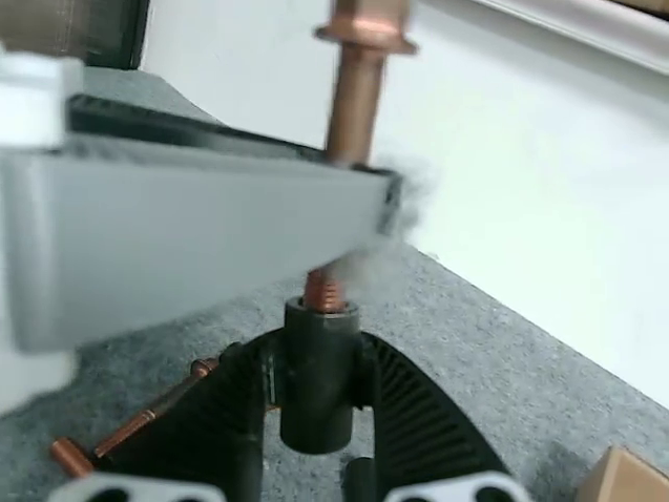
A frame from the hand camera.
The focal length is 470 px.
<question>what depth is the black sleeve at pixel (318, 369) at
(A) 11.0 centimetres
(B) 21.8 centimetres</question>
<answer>A</answer>
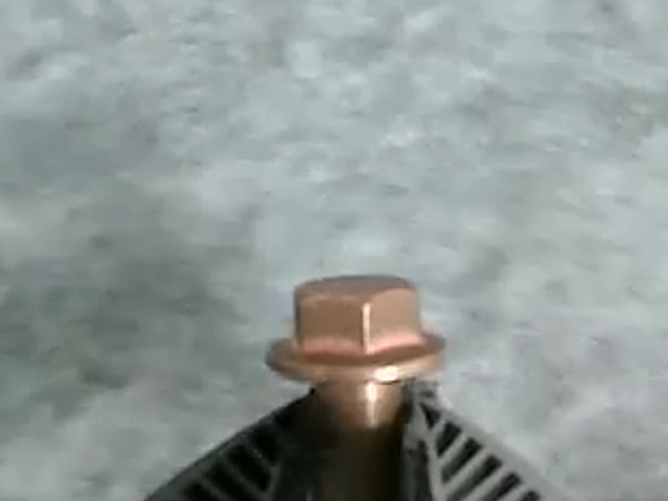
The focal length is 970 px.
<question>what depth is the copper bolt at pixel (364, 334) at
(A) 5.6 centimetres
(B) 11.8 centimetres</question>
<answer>B</answer>
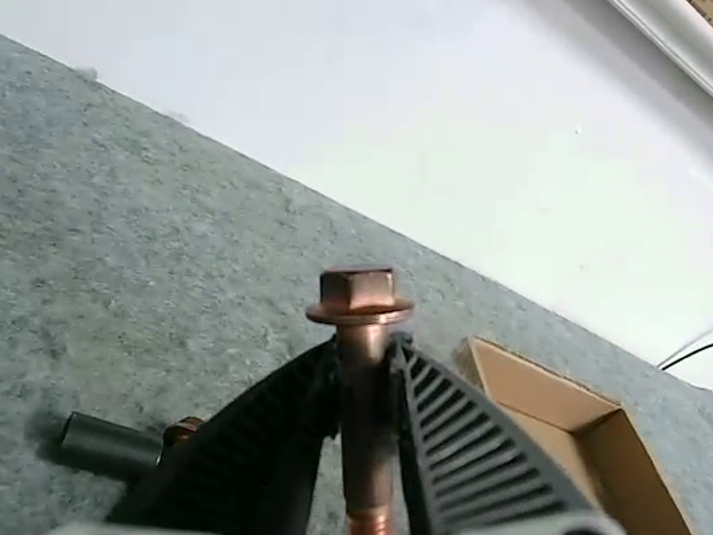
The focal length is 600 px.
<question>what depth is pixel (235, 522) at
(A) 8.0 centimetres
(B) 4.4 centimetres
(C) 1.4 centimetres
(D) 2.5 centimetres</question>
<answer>A</answer>
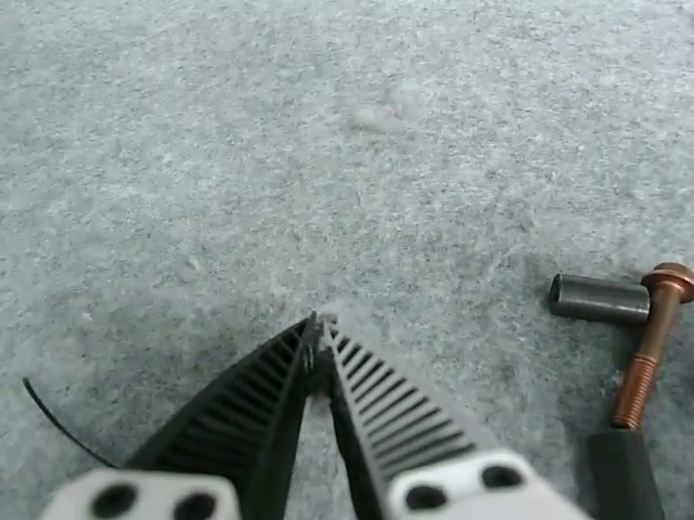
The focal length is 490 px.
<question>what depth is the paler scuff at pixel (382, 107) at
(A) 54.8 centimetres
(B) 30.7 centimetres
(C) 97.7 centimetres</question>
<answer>B</answer>
